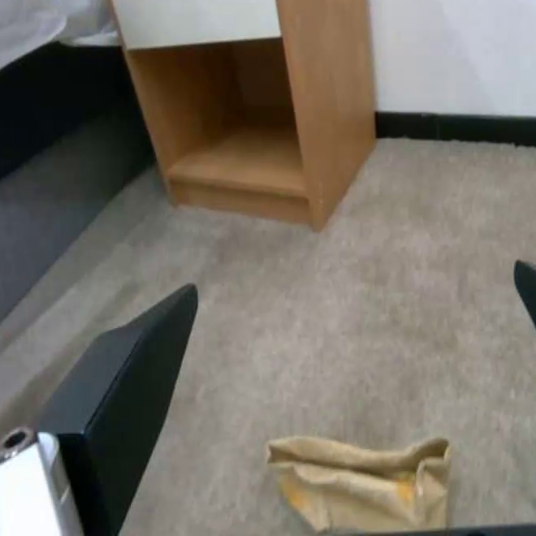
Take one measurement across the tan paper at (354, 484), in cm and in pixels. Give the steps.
True span: about 17.7 cm
Edges: (277, 484), (449, 486)
Span in the image = sqrt((449 - 277)^2 + (486 - 484)^2) = 172 px
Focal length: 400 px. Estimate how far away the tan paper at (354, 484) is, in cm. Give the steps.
Distance from the camera = focal length * true span / span in the image = 400 * 17.7 / 172 = 41.2 cm
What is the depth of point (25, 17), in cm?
65.3
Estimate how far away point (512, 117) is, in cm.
84.2
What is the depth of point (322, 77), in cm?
73.0
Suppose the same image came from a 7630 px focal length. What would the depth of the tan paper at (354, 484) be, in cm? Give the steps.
Distance from the camera = focal length * true span / span in the image = 7630 * 17.7 / 172 = 785.2 cm
